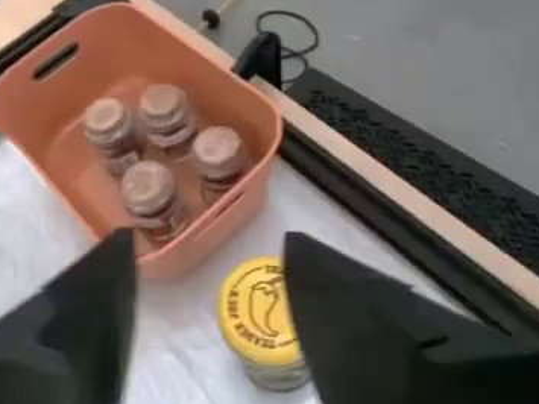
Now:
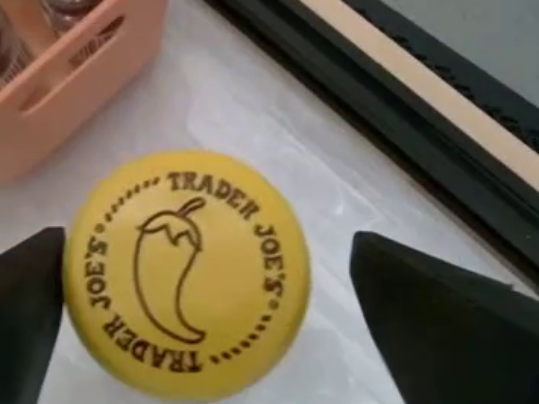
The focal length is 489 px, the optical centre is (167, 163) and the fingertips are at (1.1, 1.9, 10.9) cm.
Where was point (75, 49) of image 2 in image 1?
[221, 207]
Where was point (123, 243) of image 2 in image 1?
[246, 295]
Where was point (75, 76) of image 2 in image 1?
[219, 219]
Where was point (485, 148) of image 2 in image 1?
[469, 257]
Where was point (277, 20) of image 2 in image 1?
[337, 181]
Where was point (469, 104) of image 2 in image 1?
[467, 227]
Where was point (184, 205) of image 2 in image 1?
[272, 279]
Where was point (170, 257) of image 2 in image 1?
[265, 301]
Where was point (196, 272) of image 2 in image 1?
[275, 308]
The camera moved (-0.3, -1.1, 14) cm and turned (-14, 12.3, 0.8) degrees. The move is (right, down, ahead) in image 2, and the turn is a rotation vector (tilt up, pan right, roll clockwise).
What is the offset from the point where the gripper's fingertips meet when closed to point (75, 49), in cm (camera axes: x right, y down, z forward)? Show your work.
Same point in image 1: (221, 207)
Lens distortion: small
Without the rotation = (221, 207) rotated by (14, -12.3, -0.8) degrees = (115, 86)
Disparity in x = 115 - 75 = 40 px
Pixels from centre = 115 - 167 = -52 px
Depth = (focal length * move right - pixels from centre * move ahead) / disparity = (489 * (-0.3) - (-52) * 14) / 40 = (-146.7 - (-728)) / 40 = 581.3 / 40 = 14.5 cm
Right of the camera = (x - centre x) * depth / focal length = (75 - 167) * 14.5 / 489 = -2.7 cm
Down from the camera = (y - centre y) * depth / focal length = (49 - 163) * 14.5 / 489 = -3.4 cm
From the fingertips = (right, down, depth) - fingertips = (-2.7, -3.4, 14.5) - (1.1, 1.9, 10.9) = (-3.8, -5.3, 3.6) cm
Would closing now pinch that exact spot? no
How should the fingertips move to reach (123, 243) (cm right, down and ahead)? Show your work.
Same point in image 1: (246, 295)
Lens distortion: small
Without the rotation = (246, 295) rotated by (14, -12.3, -0.8) degrees = (140, 171)
Disparity in y = 171 - 243 = -72 px
Pixels from centre = 171 - 163 = 8 px
Depth = (focal length * move down - pixels from centre * move ahead) / disparity = (489 * (-1.1) - 8 * 14) / (-72) = (-537.9 - 112) / (-72) = -649.9 / (-72) = 9.0 cm
Right of the camera = (x - centre x) * depth / focal length = (123 - 167) * 9.0 / 489 = -0.8 cm
Down from the camera = (y - centre y) * depth / focal length = (243 - 163) * 9.0 / 489 = 1.5 cm
From the fingertips = (right, down, depth) - fingertips = (-0.8, 1.5, 9.0) - (1.1, 1.9, 10.9) = (-1.9, -0.4, -1.9) cm
Would closing now pinch that exact spot? maybe
